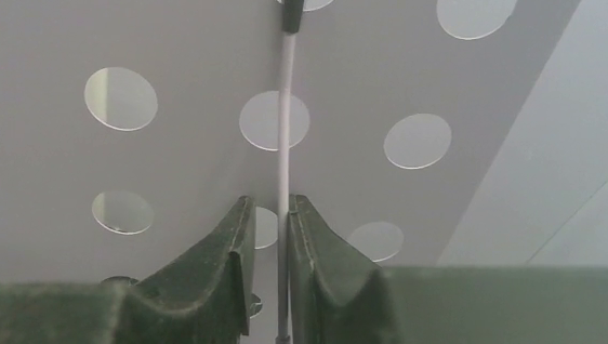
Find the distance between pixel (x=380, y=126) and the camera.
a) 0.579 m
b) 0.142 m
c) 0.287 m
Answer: b)
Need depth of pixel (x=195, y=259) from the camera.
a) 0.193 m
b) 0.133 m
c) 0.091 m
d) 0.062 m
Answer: c)
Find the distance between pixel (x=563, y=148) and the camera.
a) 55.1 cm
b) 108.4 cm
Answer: a)
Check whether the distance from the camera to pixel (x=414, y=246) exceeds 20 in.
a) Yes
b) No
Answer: b)
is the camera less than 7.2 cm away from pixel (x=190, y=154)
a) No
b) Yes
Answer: a)
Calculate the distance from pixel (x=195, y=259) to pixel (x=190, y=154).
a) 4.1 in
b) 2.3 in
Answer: b)
